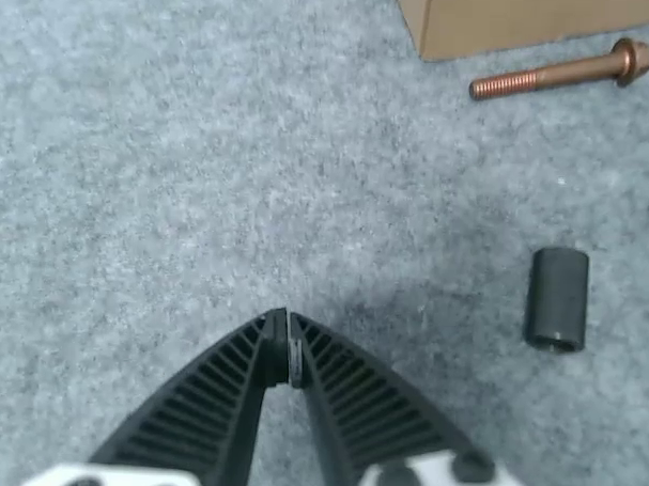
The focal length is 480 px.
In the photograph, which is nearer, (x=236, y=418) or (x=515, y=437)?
(x=236, y=418)

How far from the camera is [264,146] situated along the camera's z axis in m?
0.21

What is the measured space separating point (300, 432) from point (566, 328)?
3.64 inches

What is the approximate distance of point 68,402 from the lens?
16.9 centimetres

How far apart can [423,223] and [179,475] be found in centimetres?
14.2

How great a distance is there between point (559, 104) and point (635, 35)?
0.203 ft

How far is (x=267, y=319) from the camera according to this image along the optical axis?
119 millimetres

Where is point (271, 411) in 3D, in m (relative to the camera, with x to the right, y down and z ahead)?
(-0.018, 0.057, 0.164)

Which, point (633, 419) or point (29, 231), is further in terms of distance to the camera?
point (29, 231)

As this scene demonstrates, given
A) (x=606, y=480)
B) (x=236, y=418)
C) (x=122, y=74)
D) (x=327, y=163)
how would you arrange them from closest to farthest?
(x=236, y=418)
(x=606, y=480)
(x=327, y=163)
(x=122, y=74)

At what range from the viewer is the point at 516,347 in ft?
0.56

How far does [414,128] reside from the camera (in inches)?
8.47

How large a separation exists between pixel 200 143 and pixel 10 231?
0.285 ft

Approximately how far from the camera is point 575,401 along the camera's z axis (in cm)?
16.1

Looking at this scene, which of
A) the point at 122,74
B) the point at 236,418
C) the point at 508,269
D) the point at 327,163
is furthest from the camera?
the point at 122,74

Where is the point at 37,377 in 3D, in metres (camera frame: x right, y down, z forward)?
(-0.103, 0.049, 0.173)

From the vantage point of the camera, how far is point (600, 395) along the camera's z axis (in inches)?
6.36

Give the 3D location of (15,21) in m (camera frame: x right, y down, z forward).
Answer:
(-0.171, -0.123, 0.263)

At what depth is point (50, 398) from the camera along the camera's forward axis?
169 millimetres

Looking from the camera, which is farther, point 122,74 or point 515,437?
point 122,74

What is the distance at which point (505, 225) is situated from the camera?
0.626ft

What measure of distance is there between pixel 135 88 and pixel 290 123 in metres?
0.08

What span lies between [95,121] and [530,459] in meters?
0.23
